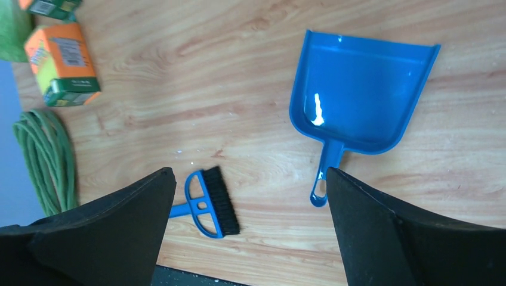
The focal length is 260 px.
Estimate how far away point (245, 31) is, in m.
0.32
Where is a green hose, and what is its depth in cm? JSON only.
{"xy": [39, 129], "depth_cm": 54.0}
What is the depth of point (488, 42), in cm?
21.7
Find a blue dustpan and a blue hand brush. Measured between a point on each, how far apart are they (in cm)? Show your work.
Blue dustpan: pixel (361, 77), depth ≈ 26.5 cm
Blue hand brush: pixel (218, 208), depth ≈ 37.9 cm
Offset across the image ≈ 23.2 cm
Depth offset = 37.9 - 26.5 = 11.4 cm
Distance = √(offset across the image² + depth offset²) = √(23.2² + 11.4²) = 25.8 cm
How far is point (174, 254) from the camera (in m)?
0.45
